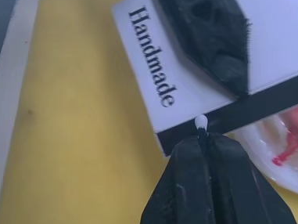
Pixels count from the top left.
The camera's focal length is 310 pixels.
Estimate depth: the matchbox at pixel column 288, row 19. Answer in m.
Approx. 0.112 metres.

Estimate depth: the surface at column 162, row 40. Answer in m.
Approx. 0.130 metres.

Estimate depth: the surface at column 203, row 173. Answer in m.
Approx. 0.071 metres.

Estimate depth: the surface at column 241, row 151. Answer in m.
Approx. 0.079 metres.

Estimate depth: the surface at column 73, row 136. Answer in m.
Approx. 0.196 metres.

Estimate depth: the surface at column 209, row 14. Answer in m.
Approx. 0.115 metres.

